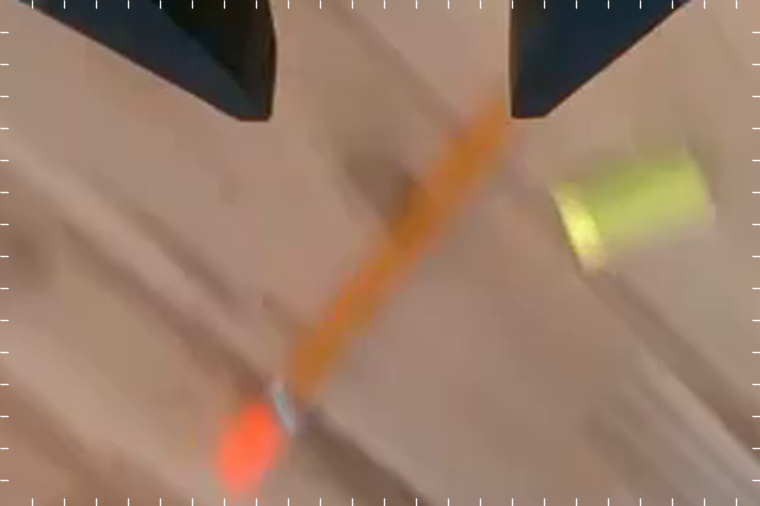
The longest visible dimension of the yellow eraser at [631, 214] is 5.2 centimeters.
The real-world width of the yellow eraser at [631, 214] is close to 2.8 centimeters.
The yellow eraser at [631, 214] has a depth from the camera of 29.0 centimeters.
